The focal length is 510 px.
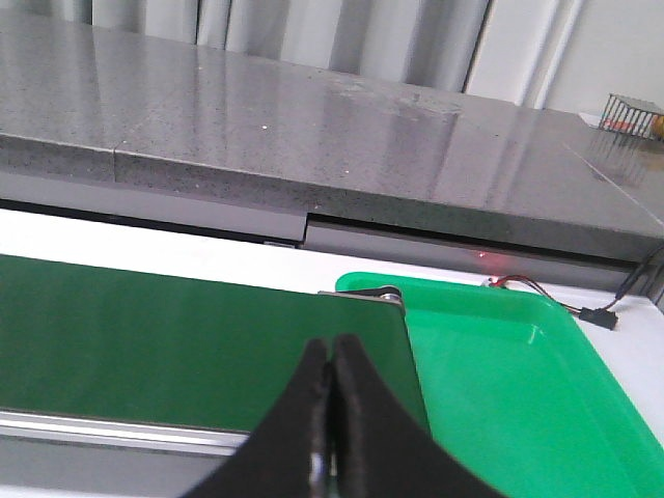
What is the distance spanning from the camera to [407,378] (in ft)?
1.235

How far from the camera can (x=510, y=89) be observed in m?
1.158

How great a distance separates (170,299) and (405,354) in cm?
18.8

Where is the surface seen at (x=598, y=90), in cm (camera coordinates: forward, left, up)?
(116.8, -61.0, 33.1)

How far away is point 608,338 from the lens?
0.584 m

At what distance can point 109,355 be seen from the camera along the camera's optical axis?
34.3cm

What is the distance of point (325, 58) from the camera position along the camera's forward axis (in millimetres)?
1079

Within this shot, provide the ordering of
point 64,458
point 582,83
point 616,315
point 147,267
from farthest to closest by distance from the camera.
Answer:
point 582,83, point 616,315, point 147,267, point 64,458

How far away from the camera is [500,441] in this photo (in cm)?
42.6

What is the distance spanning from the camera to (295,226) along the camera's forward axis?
0.622 metres

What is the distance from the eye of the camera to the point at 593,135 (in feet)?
3.436

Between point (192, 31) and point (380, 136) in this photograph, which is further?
point (192, 31)

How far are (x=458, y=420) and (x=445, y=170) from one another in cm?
36.2

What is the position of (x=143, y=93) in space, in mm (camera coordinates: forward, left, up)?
(739, 266, 206)

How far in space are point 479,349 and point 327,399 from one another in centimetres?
47.8

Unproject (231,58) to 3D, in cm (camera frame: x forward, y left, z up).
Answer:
(102.2, 19.3, 35.5)

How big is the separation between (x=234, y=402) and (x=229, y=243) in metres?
0.308

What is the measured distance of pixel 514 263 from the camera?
65.3 centimetres

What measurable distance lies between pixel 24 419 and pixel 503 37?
110.8 cm

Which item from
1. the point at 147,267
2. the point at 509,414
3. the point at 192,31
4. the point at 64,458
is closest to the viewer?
the point at 64,458

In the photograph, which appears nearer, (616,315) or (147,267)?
(147,267)

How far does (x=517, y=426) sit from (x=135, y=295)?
338mm

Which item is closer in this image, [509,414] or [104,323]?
[104,323]
